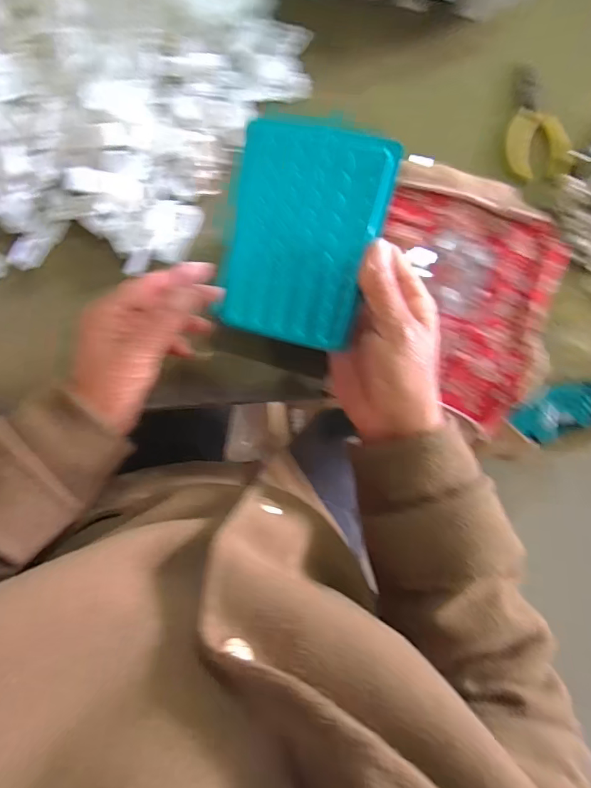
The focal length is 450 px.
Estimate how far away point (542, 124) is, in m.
0.43
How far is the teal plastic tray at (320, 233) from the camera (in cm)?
28.7
